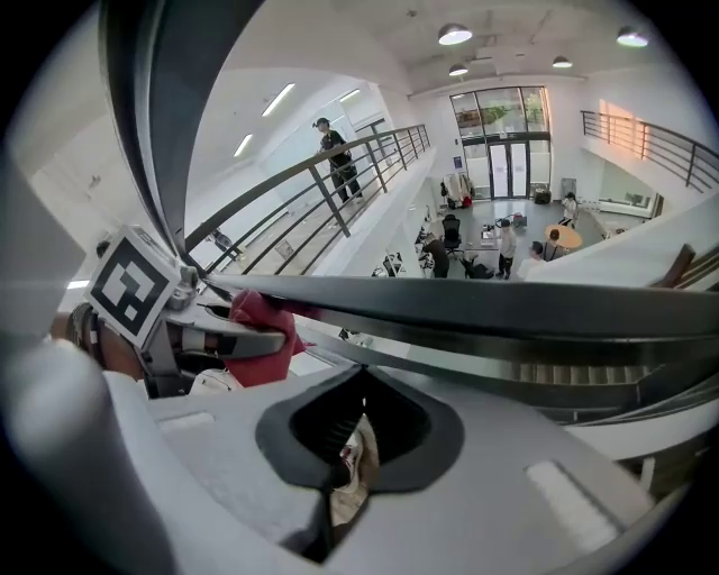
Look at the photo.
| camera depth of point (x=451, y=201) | 6184 millimetres. |
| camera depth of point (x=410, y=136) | 3421 millimetres. |
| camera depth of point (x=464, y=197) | 5823 millimetres. |
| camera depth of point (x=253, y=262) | 1025 millimetres. |
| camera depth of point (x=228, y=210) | 836 millimetres. |
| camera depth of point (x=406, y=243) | 2928 millimetres. |
